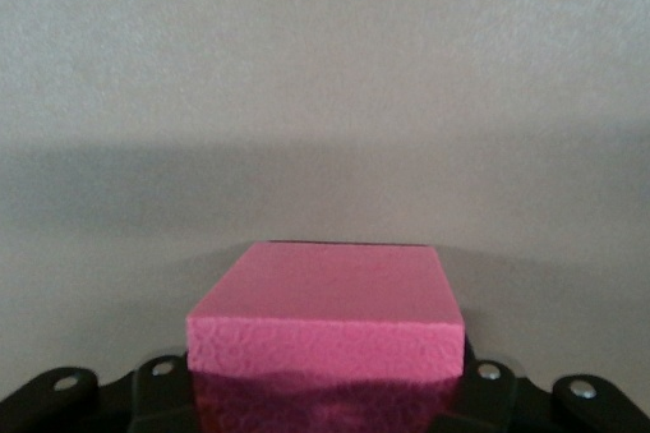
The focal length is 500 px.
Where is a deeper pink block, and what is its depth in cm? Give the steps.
Position in the image: (336, 335)
Endpoints: (189, 346), (462, 346)
Size in the image = 462 - 189 = 273 px
Actual size ≈ 5.9 cm
Depth = focal length × actual size / size in the image = 500 × 5.9 / 273 = 10.8 cm
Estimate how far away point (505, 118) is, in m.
0.159
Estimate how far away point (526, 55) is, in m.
0.157
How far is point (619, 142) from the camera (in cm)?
15.8
